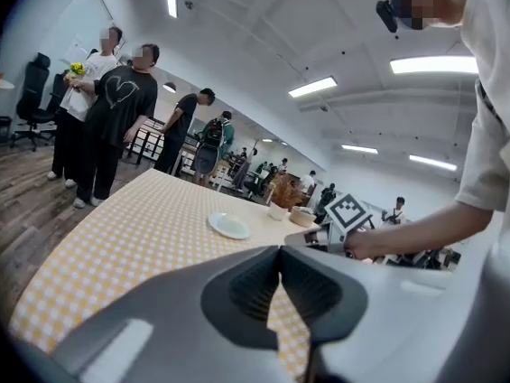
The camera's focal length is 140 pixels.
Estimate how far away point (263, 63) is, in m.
2.999
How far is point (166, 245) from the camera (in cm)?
22.5
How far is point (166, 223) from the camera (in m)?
0.287
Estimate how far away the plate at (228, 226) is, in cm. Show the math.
Actual span ≈ 15.8 cm
Edges: (208, 215), (249, 236)
Span in the image = √((249 - 208)² + (236 - 215)²) = 46 px
Depth = focal length · actual span / span in the image = 140 · 15.8 / 46 = 48.1 cm
